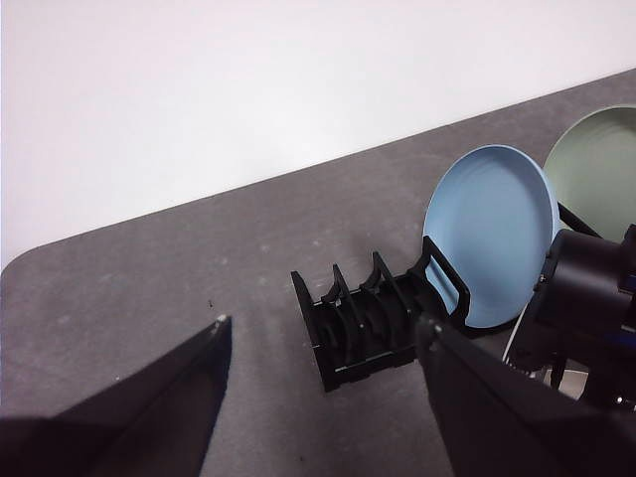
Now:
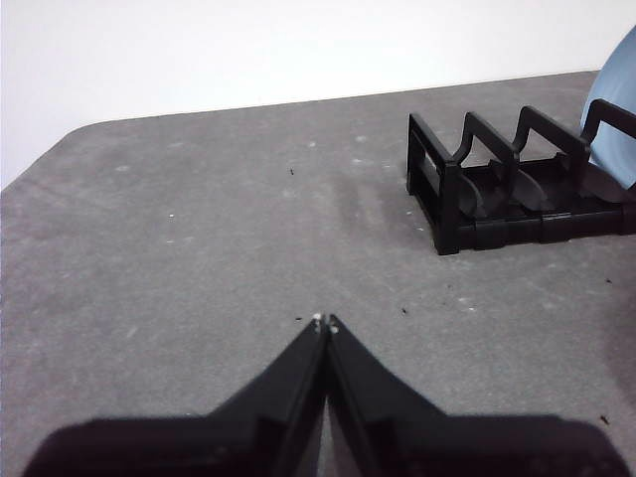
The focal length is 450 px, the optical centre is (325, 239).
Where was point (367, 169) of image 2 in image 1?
[271, 291]
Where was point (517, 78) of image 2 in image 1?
[392, 140]
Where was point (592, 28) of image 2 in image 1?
[447, 90]
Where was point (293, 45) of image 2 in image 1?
[192, 153]
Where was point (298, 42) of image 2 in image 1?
[196, 150]
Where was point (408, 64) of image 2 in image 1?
[297, 148]
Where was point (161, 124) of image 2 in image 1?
[87, 247]
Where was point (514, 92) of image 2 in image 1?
[388, 165]
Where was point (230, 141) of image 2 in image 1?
[153, 266]
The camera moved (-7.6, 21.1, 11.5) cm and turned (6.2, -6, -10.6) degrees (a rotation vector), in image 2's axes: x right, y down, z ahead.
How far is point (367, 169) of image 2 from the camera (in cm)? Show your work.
In image 1: (271, 291)
Lens distortion: small
Without the rotation = (271, 291) rotated by (-6.2, 6, 10.6) degrees = (304, 334)
Disparity in y = 334 - 169 = 165 px
Pixels from centre = 334 - 239 = 95 px
Depth = (focal length · move down - pixels from centre · move ahead) / disparity = (450 · 21.1 - 95 · 11.5) / 165 = (9495 - 1092.5) / 165 = 8402.5 / 165 = 50.9 cm
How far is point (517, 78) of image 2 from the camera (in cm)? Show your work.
In image 1: (392, 140)
Lens distortion: small
Without the rotation = (392, 140) rotated by (-6.2, 6, 10.6) degrees = (452, 207)
Disparity in y = 207 - 78 = 129 px
Pixels from centre = 207 - 239 = -32 px
Depth = (focal length · move down - pixels from centre · move ahead) / disparity = (450 · 21.1 - (-32) · 11.5) / 129 = (9495 - (-368)) / 129 = 9863 / 129 = 76.5 cm
